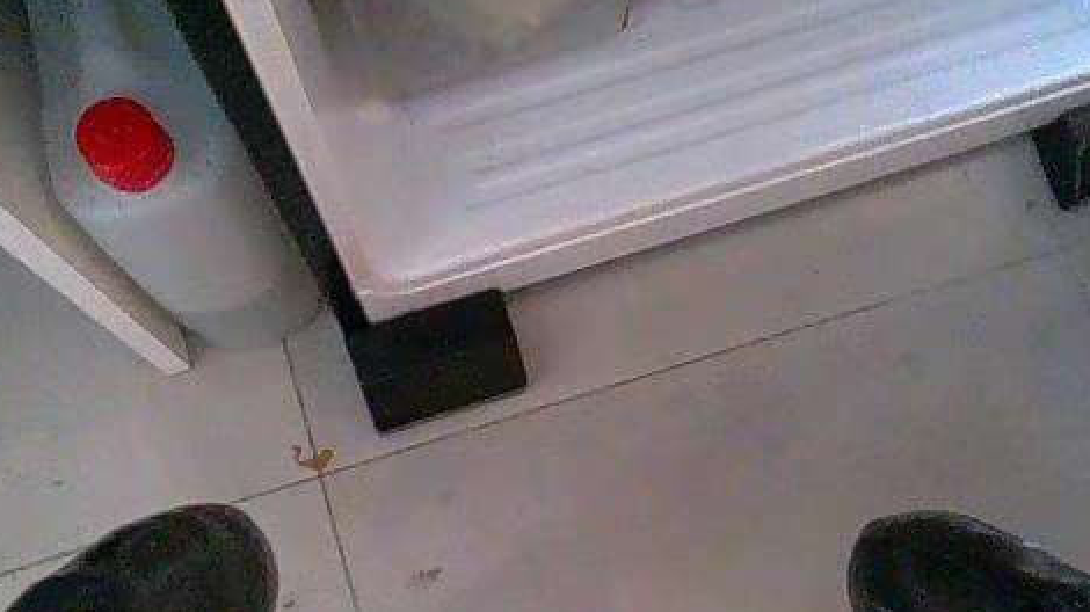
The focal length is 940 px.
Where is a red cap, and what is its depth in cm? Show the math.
Position in the image: (124, 144)
Edges: (95, 173), (152, 116)
Span in pixels = sqrt((152 - 95)^2 + (173 - 116)^2) = 81 px
Physical span: about 4.0 cm
Depth = focal length * physical span / span in pixels = 940 * 4.0 / 81 = 46.4 cm
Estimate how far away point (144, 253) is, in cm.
52.5
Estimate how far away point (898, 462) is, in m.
0.683
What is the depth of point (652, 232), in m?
0.658
